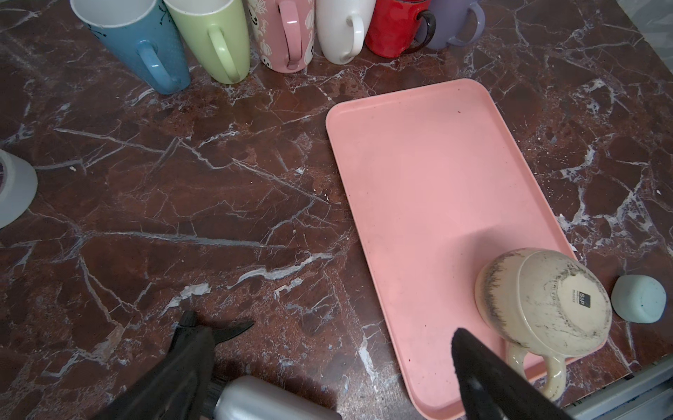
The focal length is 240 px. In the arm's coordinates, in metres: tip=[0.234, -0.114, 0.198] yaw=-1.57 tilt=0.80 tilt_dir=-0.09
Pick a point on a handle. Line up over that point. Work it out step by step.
Handle: pixel (216, 35)
Spot straight below the gripper: (317, 314)
Offset right in the picture ≈ -0.117 m
Offset up in the picture ≈ 0.268 m
Picture right, in the arm's axes = (cos(yaw), sin(yaw)) = (cos(-1.57), sin(-1.57)) = (0.001, -1.000)
Picture up, in the arm's axes = (-sin(yaw), cos(yaw)) = (1.000, 0.001)
Move = offset right × picture right + offset up × picture up = -0.117 × (0.001, -1.000) + 0.268 × (1.000, 0.001) = (0.268, 0.117) m
Goal = tip + move = (0.234, -0.114) + (0.268, 0.117) = (0.502, 0.003) m
Length of the move = √(0.268² + 0.117²) = 0.292 m
Lined up already (within 0.02 m)? 0.292 ≥ 0.02, so no
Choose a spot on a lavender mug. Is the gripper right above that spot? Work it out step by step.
Lavender mug: pixel (449, 15)
Spot straight below the gripper: (317, 314)
Offset right in the picture ≈ 0.188 m
Offset up in the picture ≈ 0.387 m
Picture right, in the arm's axes = (cos(yaw), sin(yaw)) = (cos(-1.57), sin(-1.57)) = (0.001, -1.000)
Picture up, in the arm's axes = (-sin(yaw), cos(yaw)) = (1.000, 0.001)
Move = offset right × picture right + offset up × picture up = 0.188 × (0.001, -1.000) + 0.387 × (1.000, 0.001) = (0.387, -0.188) m
Goal = tip + move = (0.234, -0.114) + (0.387, -0.188) = (0.621, -0.302) m
Length of the move = √(0.387² + (-0.188)²) = 0.430 m
Lined up (within 0.02 m)? 0.430 ≥ 0.02, so no
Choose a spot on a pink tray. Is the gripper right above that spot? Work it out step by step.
Pink tray: pixel (447, 200)
Spot straight below the gripper: (317, 314)
Offset right in the picture ≈ 0.178 m
Offset up in the picture ≈ 0.135 m
Picture right, in the arm's axes = (cos(yaw), sin(yaw)) = (cos(-1.57), sin(-1.57)) = (0.001, -1.000)
Picture up, in the arm's axes = (-sin(yaw), cos(yaw)) = (1.000, 0.001)
Move = offset right × picture right + offset up × picture up = 0.178 × (0.001, -1.000) + 0.135 × (1.000, 0.001) = (0.135, -0.178) m
Goal = tip + move = (0.234, -0.114) + (0.135, -0.178) = (0.369, -0.292) m
Length of the move = √(0.135² + (-0.178)²) = 0.223 m
Lined up (within 0.02 m)? 0.223 ≥ 0.02, so no
